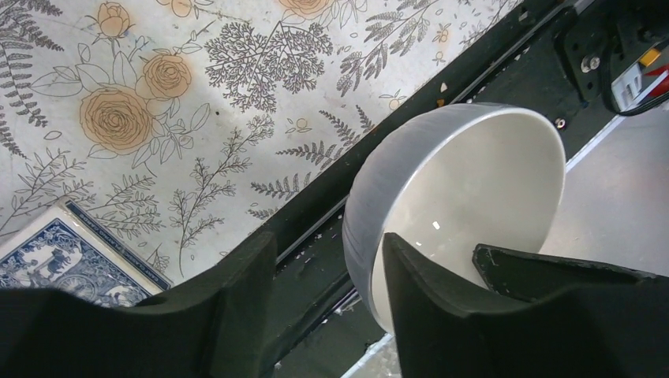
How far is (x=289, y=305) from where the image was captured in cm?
27.4

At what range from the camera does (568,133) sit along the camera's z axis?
0.312m

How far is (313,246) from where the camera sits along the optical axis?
0.268 m

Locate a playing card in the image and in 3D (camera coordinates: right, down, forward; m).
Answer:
(54, 252), at (-0.167, 0.035, 0.199)

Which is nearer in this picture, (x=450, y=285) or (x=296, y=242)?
(x=450, y=285)

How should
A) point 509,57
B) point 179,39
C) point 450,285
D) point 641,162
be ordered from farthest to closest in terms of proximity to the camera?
point 641,162, point 509,57, point 179,39, point 450,285

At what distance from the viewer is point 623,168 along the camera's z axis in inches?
13.80

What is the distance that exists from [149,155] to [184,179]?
26 mm

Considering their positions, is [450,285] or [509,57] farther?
[509,57]

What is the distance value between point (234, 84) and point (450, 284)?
7.55 inches

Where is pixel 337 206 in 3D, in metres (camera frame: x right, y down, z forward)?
(0.001, 0.011, 0.268)

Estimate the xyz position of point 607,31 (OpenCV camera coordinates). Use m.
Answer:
(0.237, -0.141, 0.293)

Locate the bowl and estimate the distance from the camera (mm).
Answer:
[465,181], 197 mm

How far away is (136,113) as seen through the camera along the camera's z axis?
21.0cm

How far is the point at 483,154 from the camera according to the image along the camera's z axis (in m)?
0.182

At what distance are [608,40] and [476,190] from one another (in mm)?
229

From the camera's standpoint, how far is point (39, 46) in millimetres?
188

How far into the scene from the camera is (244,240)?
25.2 cm

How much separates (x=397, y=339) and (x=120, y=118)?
203mm
